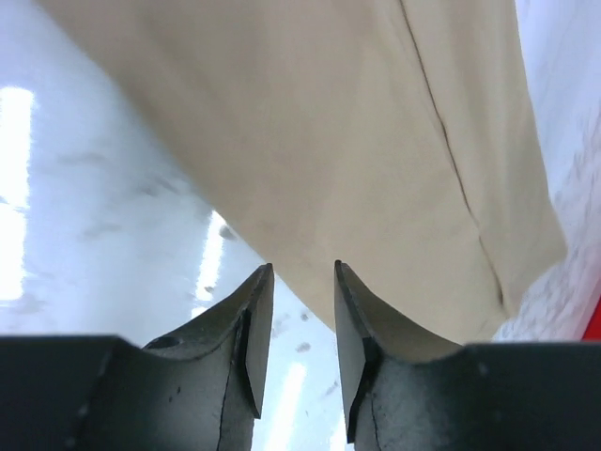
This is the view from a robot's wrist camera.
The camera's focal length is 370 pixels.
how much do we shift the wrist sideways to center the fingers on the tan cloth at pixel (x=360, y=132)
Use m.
About 0.034 metres to the right.

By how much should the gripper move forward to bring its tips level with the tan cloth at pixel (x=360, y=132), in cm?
10.2 centimetres or so.

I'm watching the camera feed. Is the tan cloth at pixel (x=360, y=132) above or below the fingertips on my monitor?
The tan cloth at pixel (x=360, y=132) appears above the fingertips in the picture.

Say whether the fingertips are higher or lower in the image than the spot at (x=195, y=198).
The fingertips are lower in the image.

